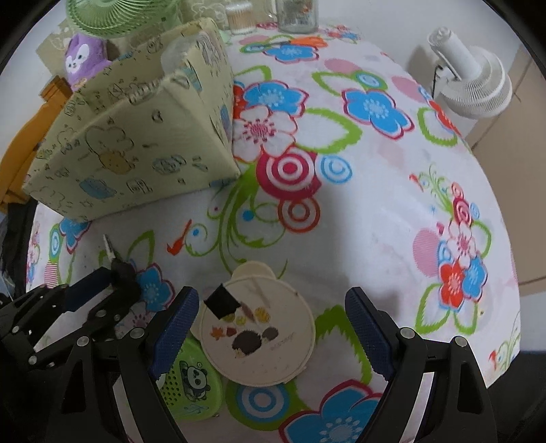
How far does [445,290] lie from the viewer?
0.12 m

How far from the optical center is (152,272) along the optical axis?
14.5 centimetres

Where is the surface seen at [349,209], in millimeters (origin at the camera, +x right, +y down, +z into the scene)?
(57, -17, 144)

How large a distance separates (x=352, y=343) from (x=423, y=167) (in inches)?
6.39

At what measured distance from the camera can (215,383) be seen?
0.11 m

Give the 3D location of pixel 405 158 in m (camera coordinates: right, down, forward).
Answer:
(0.121, -0.067, 0.153)

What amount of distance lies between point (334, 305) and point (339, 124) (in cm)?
15.6

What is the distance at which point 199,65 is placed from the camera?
0.275 ft

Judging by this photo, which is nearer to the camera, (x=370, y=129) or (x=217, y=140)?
(x=217, y=140)

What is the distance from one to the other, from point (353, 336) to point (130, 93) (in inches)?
12.80

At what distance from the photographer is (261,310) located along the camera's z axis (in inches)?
4.81

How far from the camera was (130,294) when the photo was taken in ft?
0.42

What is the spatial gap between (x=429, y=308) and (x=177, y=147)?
200 mm

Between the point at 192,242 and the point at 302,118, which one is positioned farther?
the point at 302,118

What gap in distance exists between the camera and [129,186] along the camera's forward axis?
0.13m

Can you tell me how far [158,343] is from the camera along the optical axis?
64 millimetres

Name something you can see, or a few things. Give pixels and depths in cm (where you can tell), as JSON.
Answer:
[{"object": "white fan", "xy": [474, 85]}, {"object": "floral tablecloth", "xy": [375, 204], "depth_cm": 14.3}, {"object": "glass jar", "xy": [297, 15]}, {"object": "round cream disc", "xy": [266, 344], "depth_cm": 11.5}, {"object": "storage box", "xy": [129, 150], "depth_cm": 9.5}, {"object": "green fan", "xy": [113, 17]}]

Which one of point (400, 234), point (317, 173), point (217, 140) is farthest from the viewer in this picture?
point (317, 173)
